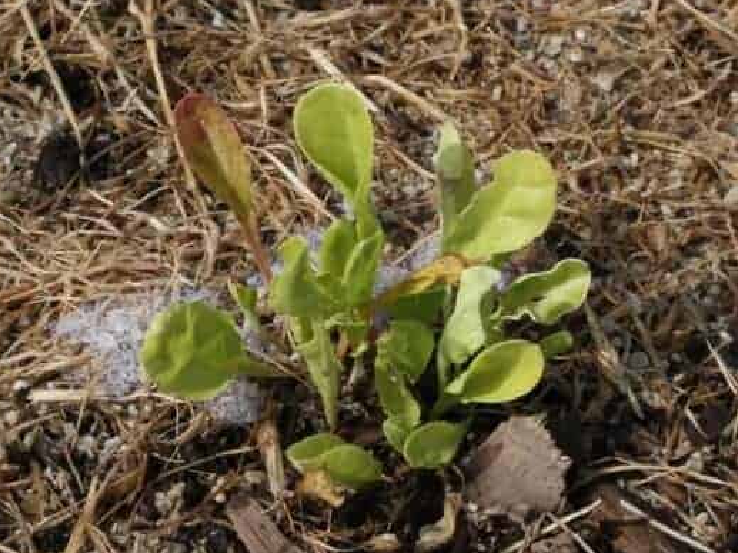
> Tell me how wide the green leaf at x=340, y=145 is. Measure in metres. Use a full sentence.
To grasp the green leaf at x=340, y=145, the gripper must open about 0.017 m.
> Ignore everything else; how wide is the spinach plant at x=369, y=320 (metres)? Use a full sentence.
A grasp on the spinach plant at x=369, y=320 requires a jaw opening of about 0.097 m.
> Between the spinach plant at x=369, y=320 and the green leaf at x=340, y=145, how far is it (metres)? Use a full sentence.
Measured in 3D, the distance from the green leaf at x=340, y=145 to the spinach plant at x=369, y=320 is 0.043 m.
